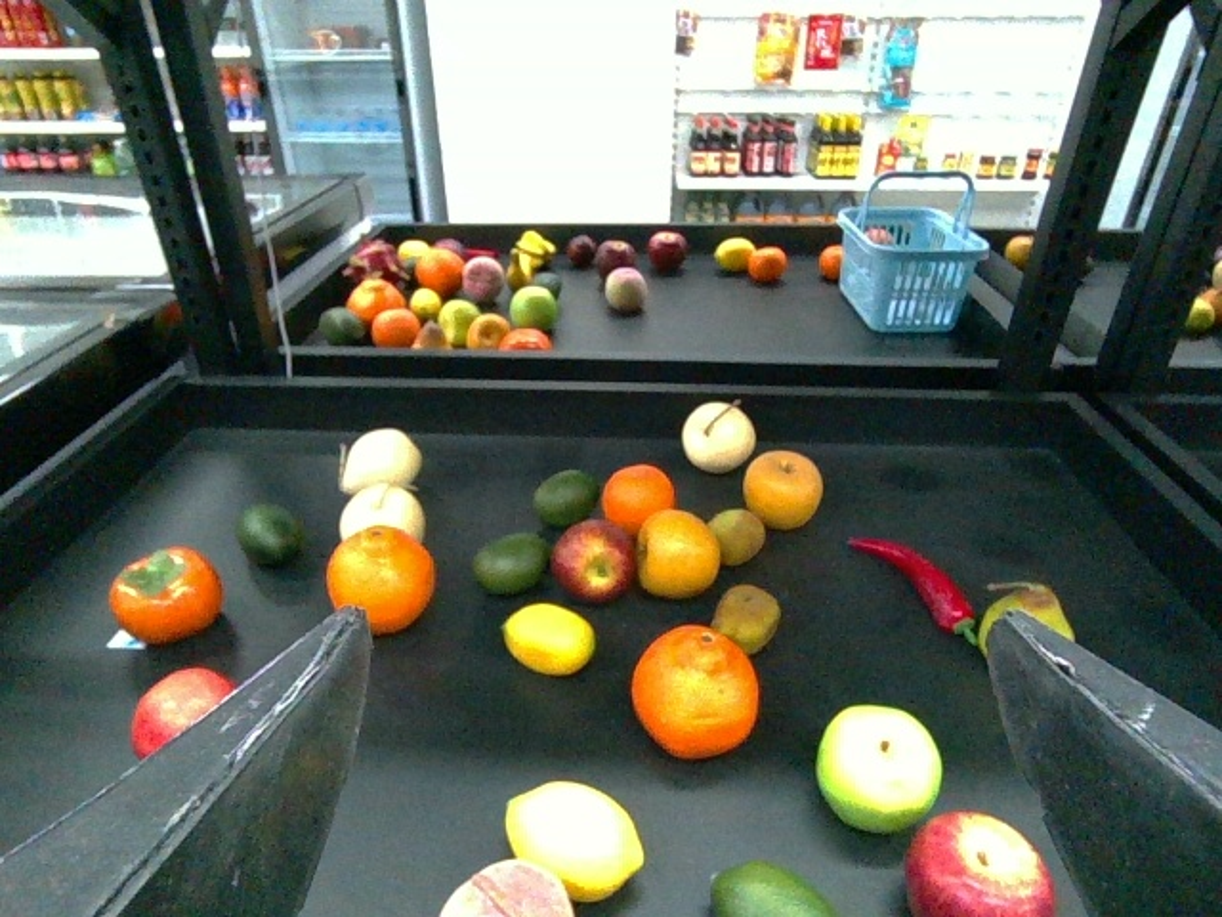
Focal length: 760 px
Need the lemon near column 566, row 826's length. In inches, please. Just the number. 3.5
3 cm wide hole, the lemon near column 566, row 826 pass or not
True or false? false
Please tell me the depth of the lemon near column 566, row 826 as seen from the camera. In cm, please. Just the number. 49.2
